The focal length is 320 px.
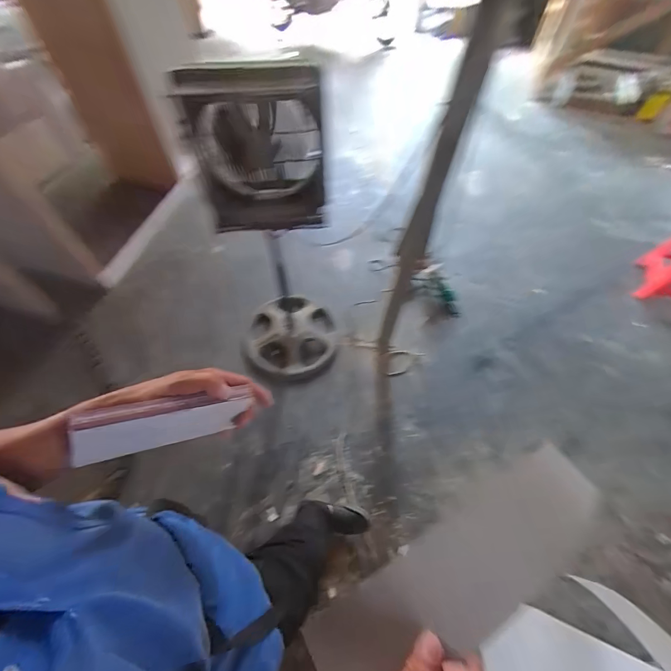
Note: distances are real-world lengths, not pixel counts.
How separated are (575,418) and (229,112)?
71.83 inches

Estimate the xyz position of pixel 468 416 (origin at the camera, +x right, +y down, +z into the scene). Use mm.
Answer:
(572, 346, 1382)

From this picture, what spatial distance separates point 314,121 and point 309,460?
1.194m

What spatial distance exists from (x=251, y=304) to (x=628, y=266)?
222.0 centimetres

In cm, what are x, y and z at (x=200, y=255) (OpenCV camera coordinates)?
(-74.1, -44.0, 176.9)

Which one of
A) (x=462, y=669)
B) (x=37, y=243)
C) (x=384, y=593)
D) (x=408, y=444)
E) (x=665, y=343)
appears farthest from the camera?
(x=665, y=343)

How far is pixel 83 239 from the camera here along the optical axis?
1.588 metres

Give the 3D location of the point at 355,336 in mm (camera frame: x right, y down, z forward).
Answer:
(97, 4, 1580)

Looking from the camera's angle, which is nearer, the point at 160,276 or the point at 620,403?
the point at 620,403

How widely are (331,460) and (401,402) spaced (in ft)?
1.336

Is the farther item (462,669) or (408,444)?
(408,444)

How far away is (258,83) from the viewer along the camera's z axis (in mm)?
702

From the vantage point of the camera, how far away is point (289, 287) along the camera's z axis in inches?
77.37

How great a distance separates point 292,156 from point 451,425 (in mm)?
1191

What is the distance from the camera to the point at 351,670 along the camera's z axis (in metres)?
0.269

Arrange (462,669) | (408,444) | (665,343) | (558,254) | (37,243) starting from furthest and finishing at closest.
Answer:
(558,254) > (665,343) > (37,243) > (408,444) > (462,669)

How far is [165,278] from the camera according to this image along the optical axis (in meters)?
1.821

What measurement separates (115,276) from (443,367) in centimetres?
183.9

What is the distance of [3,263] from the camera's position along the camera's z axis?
155.4cm

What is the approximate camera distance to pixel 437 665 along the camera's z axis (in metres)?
0.246

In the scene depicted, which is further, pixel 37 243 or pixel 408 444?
pixel 37 243

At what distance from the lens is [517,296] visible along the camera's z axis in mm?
1874

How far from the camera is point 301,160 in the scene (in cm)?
101.9
